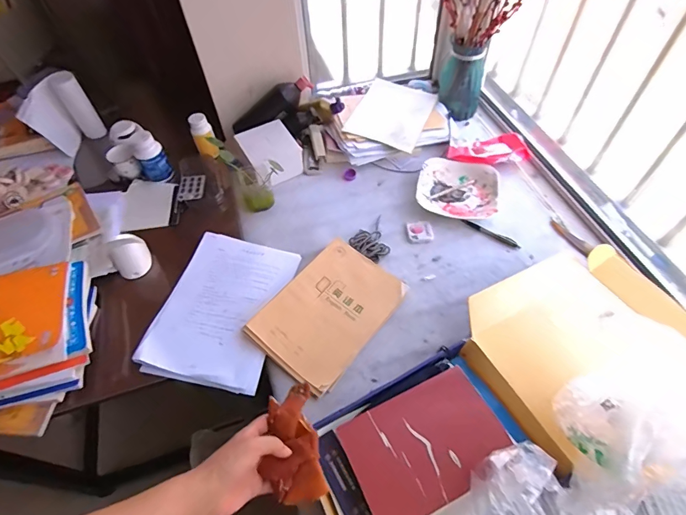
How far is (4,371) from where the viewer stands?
61.1 centimetres

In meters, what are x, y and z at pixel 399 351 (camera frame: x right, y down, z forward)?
(0.098, 0.163, 0.691)

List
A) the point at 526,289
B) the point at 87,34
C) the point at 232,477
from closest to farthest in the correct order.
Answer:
the point at 232,477 → the point at 526,289 → the point at 87,34

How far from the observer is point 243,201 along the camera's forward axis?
90.3 cm

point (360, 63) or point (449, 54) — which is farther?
point (360, 63)

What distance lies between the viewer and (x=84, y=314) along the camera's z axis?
672mm

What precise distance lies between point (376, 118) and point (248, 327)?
2.008 feet

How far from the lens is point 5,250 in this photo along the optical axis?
0.76m

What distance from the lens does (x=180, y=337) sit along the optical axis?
694 millimetres

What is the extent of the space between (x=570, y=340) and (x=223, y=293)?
595 mm

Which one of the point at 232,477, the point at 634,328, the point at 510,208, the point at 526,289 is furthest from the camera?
the point at 510,208

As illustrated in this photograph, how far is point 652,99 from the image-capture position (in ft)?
2.48

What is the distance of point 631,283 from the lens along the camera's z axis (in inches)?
28.51

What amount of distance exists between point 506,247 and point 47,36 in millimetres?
1720

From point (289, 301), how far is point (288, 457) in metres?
0.30

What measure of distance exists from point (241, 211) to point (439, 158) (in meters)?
0.47

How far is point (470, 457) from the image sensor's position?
52.5cm

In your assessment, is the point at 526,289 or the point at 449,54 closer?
the point at 526,289

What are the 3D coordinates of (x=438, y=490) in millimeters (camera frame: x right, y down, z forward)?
(124, 302, 517)

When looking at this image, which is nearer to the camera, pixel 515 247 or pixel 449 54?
pixel 515 247

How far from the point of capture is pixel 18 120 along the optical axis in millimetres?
964

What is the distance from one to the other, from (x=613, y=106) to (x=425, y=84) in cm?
47.8

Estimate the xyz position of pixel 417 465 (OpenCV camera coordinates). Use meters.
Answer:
(0.101, 0.280, 0.536)
